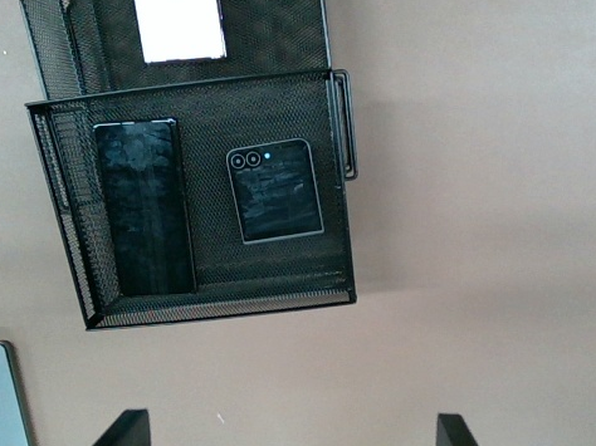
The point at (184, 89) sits 41.8 centimeters from the camera.
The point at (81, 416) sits 63.8 centimeters from the camera.
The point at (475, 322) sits 57.4 centimeters from the camera.
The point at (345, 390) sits 60.5 centimeters from the camera.
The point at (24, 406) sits 63.6 centimeters from the camera.
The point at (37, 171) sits 57.3 centimeters from the camera.
